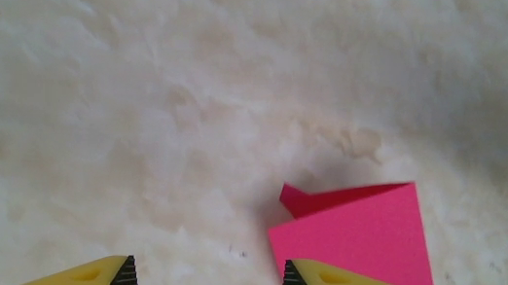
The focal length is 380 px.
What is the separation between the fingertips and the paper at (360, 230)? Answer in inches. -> 6.3in away.
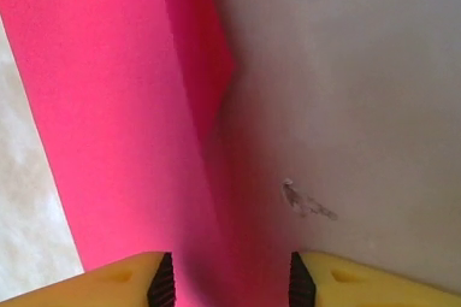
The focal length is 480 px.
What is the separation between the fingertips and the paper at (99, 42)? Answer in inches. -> 2.4in away.
